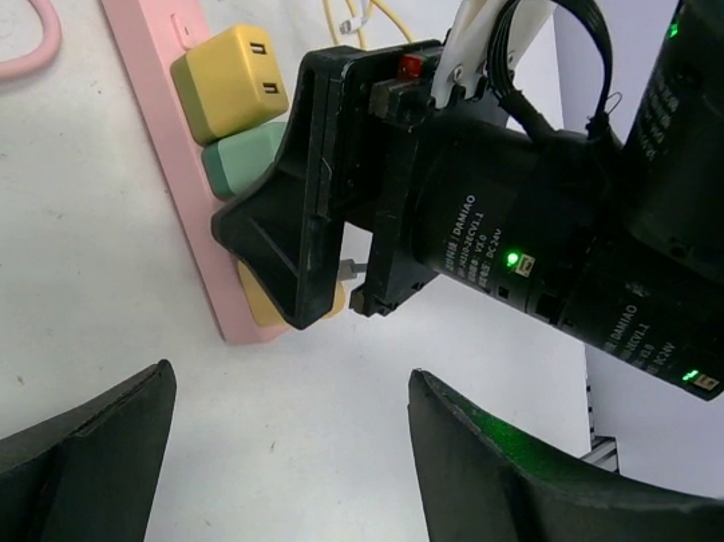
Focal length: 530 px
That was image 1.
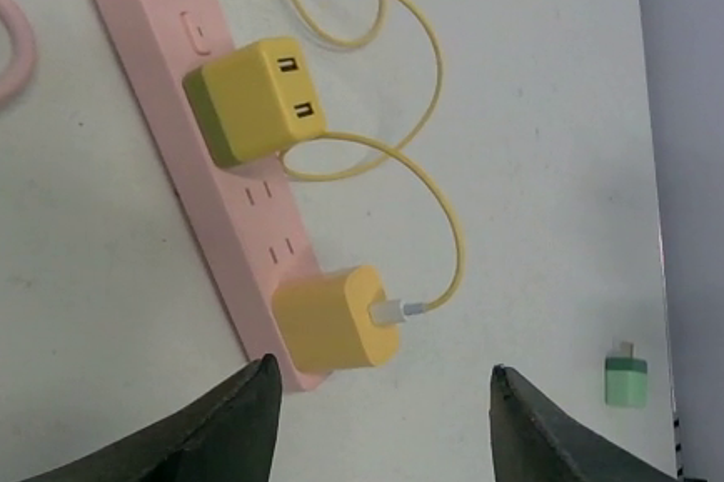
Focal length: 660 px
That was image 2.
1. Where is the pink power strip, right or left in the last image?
Left.
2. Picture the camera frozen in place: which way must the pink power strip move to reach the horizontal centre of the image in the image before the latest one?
Right.
